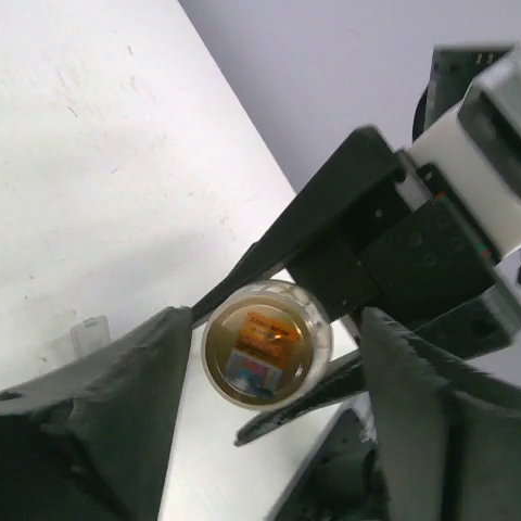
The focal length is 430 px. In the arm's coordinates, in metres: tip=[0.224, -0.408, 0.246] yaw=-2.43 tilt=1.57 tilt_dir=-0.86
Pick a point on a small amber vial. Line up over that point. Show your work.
Small amber vial: at (267, 337)
Spot straight below the gripper: (274, 316)
Offset right in the image ~ -0.003 m
Offset up in the image ~ -0.009 m
Image right, in the arm's axes = (cos(yaw), sin(yaw)) = (cos(-2.43), sin(-2.43)) = (-0.757, -0.653)
Image up, in the arm's axes = (-sin(yaw), cos(yaw)) = (0.653, -0.757)
Move = offset right * image right + offset up * image up = -0.003 * (-0.757, -0.653) + (-0.009) * (0.653, -0.757) = (-0.004, 0.009) m
Target = tip + move = (0.224, -0.408) + (-0.004, 0.009) = (0.220, -0.399) m
Length of the move = sqrt((-0.004)**2 + 0.009**2) = 0.010 m
Lined up before moving (within 0.02 m)? 0.010 < 0.02, so yes
